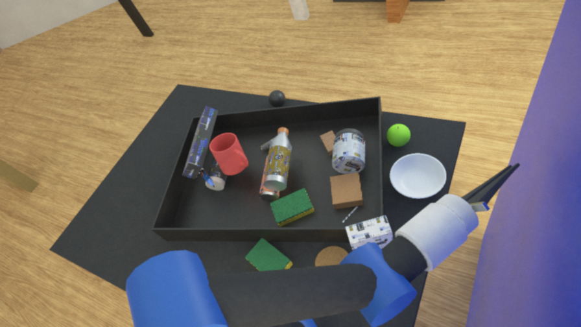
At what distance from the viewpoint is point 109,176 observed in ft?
4.041

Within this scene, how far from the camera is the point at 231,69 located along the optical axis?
8.479 feet

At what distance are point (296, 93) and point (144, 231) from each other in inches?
56.38

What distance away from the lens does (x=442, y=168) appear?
0.865 m

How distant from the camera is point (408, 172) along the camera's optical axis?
35.98 inches

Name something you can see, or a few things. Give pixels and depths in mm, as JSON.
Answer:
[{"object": "mug", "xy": [229, 156], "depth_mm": 961}, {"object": "sponge", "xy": [267, 257], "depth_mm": 862}, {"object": "box", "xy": [346, 191], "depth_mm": 903}]

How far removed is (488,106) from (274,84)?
125.7 centimetres

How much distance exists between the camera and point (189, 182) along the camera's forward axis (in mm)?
1108

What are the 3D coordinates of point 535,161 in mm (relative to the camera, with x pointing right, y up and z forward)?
(386, 3, 561)

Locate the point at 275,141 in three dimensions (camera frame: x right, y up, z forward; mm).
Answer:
(-41, 60, 960)

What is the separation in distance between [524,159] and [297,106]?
23.17 inches

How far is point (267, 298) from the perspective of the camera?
1.193ft

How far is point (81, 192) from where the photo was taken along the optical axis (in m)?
2.281

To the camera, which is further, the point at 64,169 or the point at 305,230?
the point at 64,169

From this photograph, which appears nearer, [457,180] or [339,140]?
[339,140]

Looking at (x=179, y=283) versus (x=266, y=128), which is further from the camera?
(x=266, y=128)

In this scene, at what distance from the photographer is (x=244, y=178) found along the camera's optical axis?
105.6 centimetres

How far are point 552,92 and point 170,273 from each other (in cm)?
59.9
